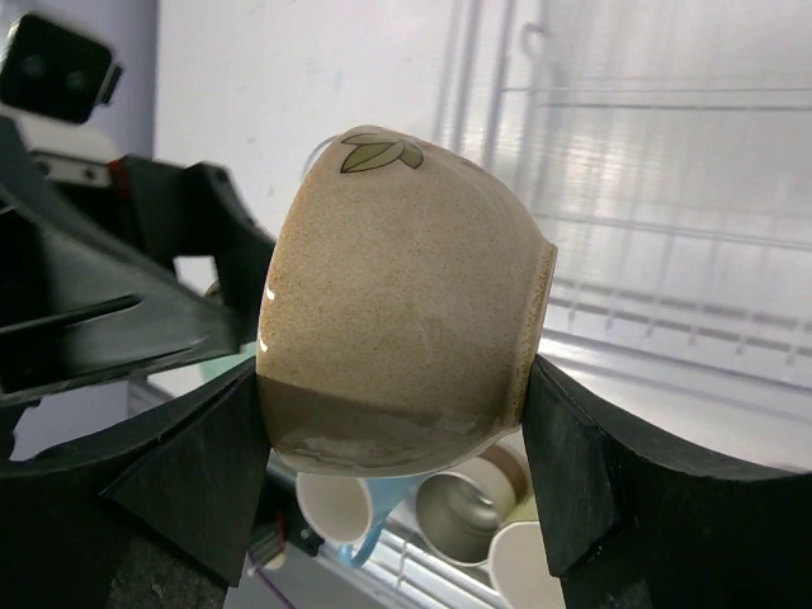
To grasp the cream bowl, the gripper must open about 3 in.
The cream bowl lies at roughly 5 in from the camera.
